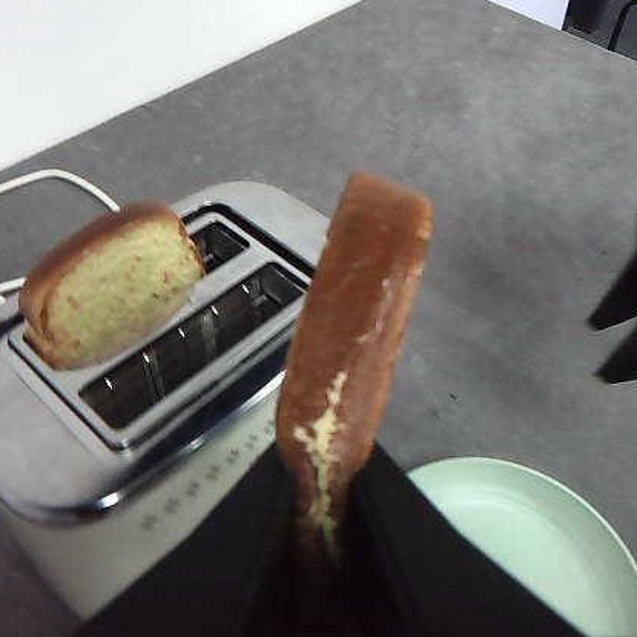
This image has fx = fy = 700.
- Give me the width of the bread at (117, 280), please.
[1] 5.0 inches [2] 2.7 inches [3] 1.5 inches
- 2
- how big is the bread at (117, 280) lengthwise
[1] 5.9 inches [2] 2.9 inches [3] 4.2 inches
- 3
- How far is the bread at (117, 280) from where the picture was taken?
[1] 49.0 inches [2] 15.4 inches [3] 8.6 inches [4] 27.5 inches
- 2
